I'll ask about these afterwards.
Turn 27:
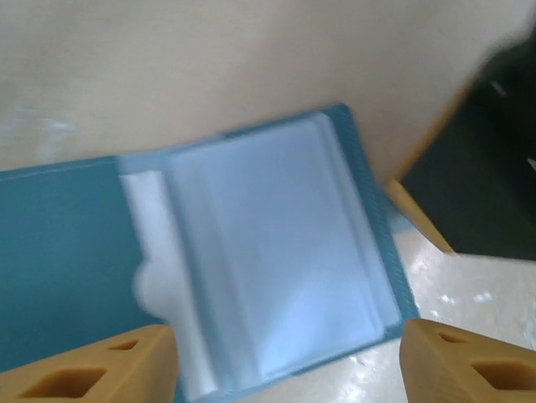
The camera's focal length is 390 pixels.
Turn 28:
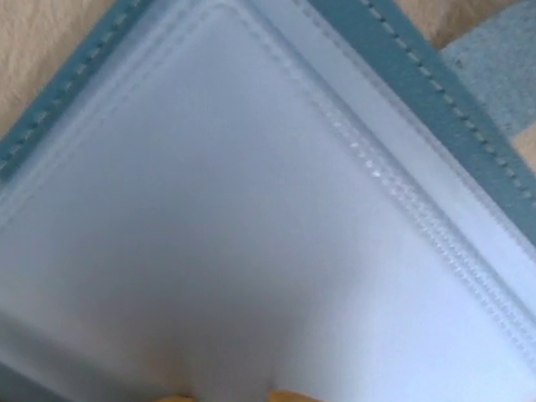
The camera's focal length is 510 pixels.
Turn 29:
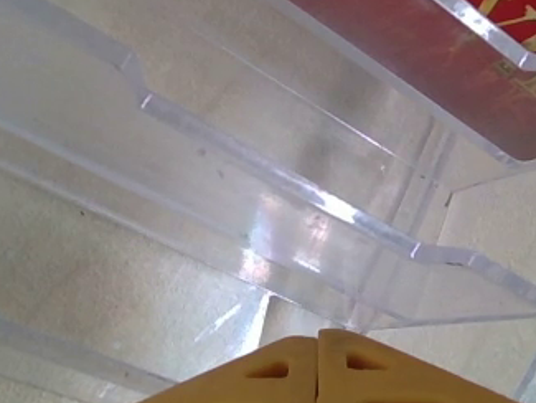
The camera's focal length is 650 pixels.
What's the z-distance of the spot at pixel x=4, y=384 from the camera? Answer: about 5 inches
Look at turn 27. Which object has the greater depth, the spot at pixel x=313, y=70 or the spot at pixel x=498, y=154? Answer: the spot at pixel x=313, y=70
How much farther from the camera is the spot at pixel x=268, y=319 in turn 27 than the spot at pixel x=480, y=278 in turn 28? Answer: 3 inches
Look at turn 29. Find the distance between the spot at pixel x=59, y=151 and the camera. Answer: about 5 inches
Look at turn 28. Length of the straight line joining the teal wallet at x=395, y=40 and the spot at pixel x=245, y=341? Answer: about 2 inches
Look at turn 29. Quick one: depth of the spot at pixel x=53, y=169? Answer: about 5 inches
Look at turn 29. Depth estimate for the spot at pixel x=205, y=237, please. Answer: about 5 inches
